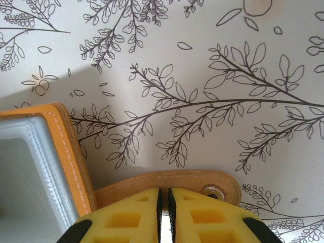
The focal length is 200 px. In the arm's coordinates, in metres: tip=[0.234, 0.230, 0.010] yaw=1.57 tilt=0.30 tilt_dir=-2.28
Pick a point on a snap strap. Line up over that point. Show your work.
Snap strap: at (167, 179)
Spot straight below the gripper: (165, 196)
Gap right in the image ≈ 0.001 m
Gap up in the image ≈ 0.010 m
Image right, in the arm's axes = (cos(yaw), sin(yaw)) = (cos(1.57), sin(1.57)) = (0.001, 1.000)
Image up, in the arm's axes = (-sin(yaw), cos(yaw)) = (-1.000, 0.001)
Move = gap right × image right + gap up × image up = 0.001 × (0.001, 1.000) + 0.010 × (-1.000, 0.001) = (-0.010, 0.001) m
Goal = tip + move = (0.234, 0.230) + (-0.010, 0.001) = (0.224, 0.231) m
Length of the move = √((-0.010)² + 0.001²) = 0.010 m
Already lined up (within 0.02 m)? 0.010 < 0.02, so yes
